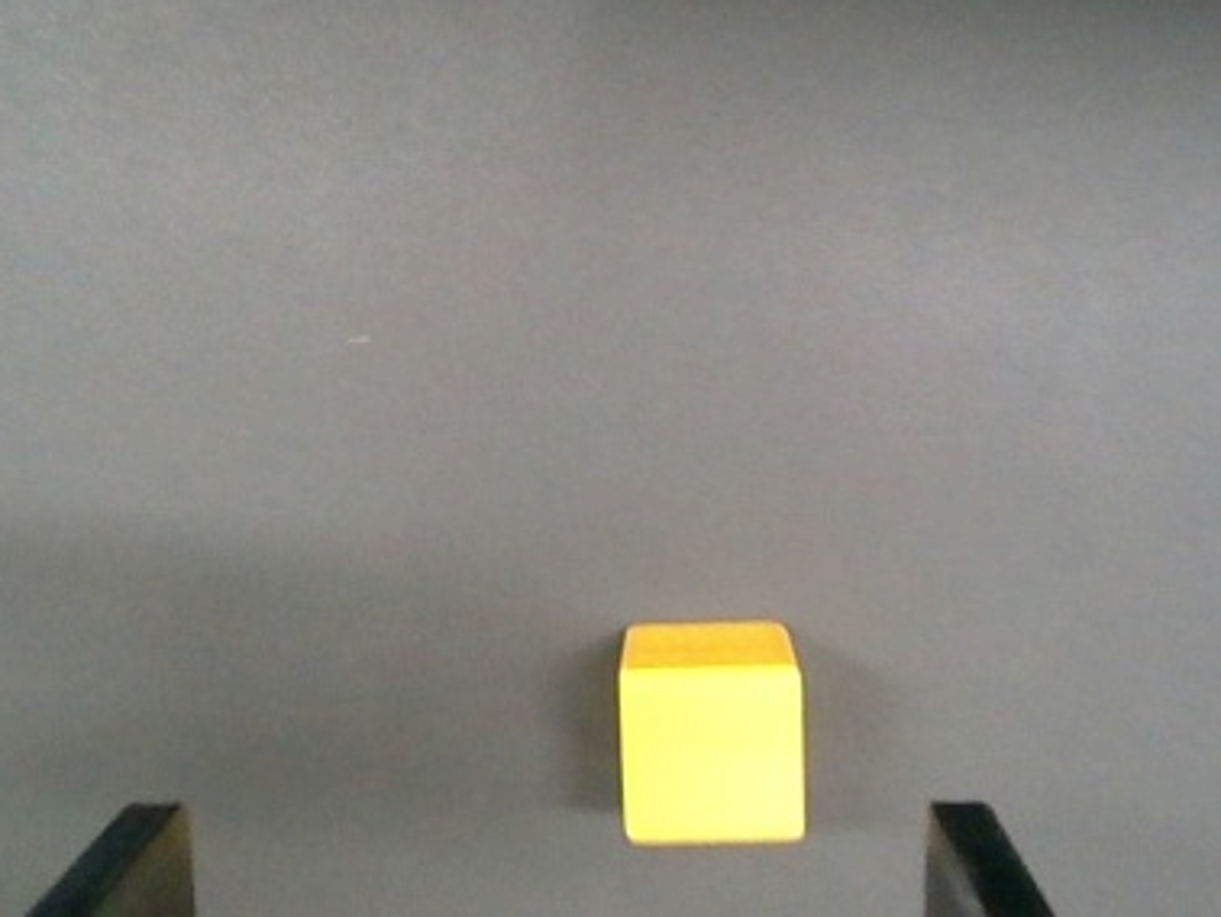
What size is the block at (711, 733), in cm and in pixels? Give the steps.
True size ~ 6.2 cm
Edge pixels: (708, 626), (715, 842)
Size in the image = sqrt((715 - 708)**2 + (842 - 626)**2) = 216 px
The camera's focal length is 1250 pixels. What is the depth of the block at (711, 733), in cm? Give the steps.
Distance from the camera = focal length * true size / size in the image = 1250 * 6.2 / 216 = 35.9 cm
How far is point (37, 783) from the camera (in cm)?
40.3
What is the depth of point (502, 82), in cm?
38.4
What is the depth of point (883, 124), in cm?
38.1
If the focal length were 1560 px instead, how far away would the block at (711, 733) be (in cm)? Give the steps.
Distance from the camera = focal length * true size / size in the image = 1560 * 6.2 / 216 = 44.8 cm
